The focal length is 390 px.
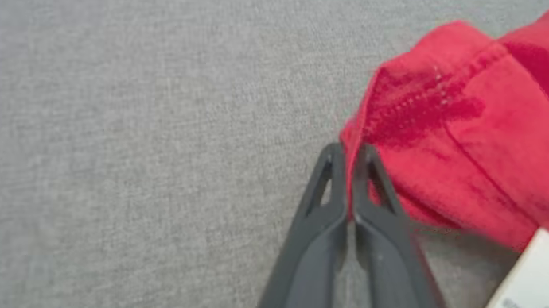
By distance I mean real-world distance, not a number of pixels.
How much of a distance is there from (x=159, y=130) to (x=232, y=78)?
0.036 meters

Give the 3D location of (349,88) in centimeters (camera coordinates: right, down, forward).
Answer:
(3.1, -2.7, 15.7)

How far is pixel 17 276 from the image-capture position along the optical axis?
4.89 inches

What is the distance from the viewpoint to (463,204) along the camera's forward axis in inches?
3.88

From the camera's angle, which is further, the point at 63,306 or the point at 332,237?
the point at 63,306

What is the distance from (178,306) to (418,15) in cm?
16.7

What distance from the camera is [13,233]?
0.132 m

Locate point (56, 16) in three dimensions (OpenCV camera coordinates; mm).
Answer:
(-102, -67, 204)

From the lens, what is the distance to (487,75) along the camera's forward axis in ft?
0.338

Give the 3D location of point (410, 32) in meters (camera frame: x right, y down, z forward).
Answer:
(0.066, -0.060, 0.178)

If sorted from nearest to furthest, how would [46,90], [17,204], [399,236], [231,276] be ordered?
[399,236]
[231,276]
[17,204]
[46,90]

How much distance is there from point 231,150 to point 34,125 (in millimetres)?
73

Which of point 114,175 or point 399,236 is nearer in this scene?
point 399,236

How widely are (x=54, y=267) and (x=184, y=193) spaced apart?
0.039m

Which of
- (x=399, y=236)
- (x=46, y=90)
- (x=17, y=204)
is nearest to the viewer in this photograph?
(x=399, y=236)

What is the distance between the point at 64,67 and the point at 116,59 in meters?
0.020

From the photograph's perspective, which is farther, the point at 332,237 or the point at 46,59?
the point at 46,59

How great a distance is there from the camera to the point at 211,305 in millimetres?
114

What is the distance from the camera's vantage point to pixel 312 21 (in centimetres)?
18.8

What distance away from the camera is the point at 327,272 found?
0.231ft

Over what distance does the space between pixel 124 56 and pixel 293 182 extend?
0.322 ft

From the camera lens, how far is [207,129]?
0.150m

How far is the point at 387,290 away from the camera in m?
0.064
